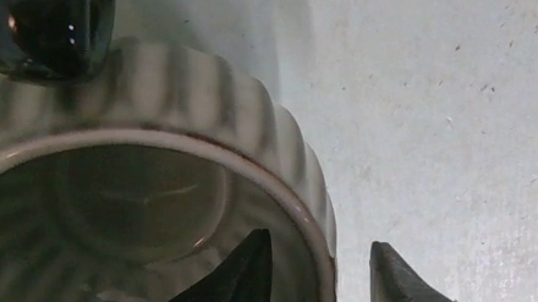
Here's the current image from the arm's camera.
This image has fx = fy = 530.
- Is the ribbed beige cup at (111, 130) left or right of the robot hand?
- Left
